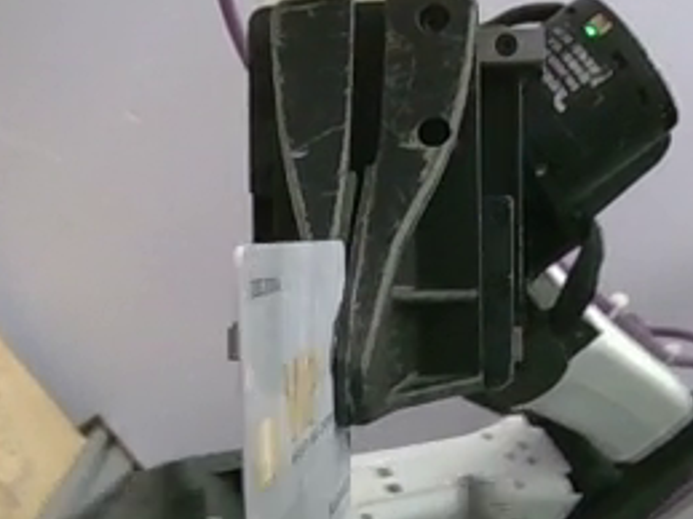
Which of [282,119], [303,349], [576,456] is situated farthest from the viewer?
[576,456]

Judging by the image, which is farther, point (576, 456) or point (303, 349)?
point (576, 456)

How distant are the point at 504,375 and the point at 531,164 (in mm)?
101

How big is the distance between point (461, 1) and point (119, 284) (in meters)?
0.550

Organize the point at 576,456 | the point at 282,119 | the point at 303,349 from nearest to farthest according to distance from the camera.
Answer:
the point at 303,349
the point at 282,119
the point at 576,456

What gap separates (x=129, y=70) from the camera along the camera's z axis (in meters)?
0.741

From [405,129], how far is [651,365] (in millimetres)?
327

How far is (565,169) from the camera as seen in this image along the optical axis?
345 mm

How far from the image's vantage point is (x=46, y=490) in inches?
25.97

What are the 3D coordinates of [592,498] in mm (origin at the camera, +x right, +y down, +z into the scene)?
(141, 137, 585)

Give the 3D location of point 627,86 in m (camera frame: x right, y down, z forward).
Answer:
(0.090, -0.055, 0.337)

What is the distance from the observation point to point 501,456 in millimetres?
574

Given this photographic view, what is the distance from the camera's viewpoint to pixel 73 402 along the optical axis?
784 millimetres

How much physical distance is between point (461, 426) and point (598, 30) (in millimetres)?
487

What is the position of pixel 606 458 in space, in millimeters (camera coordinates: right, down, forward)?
(146, 112, 576)

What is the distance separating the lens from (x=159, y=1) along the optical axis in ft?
2.405

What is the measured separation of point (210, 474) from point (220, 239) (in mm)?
306

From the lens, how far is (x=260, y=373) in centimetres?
14.3

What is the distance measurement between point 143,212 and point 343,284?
1.869 feet

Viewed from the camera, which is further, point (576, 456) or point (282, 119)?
point (576, 456)

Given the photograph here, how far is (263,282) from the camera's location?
15.0cm

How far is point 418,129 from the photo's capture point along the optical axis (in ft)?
0.820
